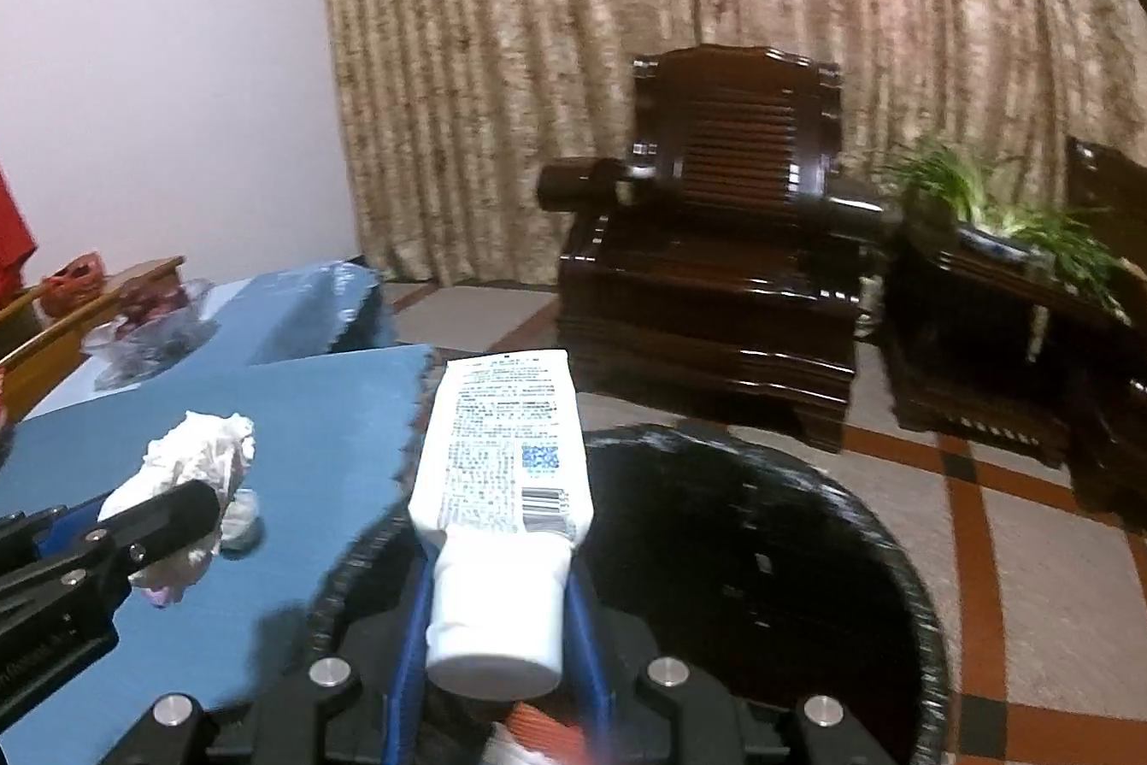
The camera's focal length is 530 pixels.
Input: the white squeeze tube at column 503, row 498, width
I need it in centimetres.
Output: 4 centimetres
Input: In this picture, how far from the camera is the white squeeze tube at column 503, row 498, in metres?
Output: 0.13 metres
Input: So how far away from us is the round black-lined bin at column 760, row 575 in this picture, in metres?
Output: 0.31 metres
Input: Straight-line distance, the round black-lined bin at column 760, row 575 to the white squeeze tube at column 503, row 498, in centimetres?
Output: 26 centimetres
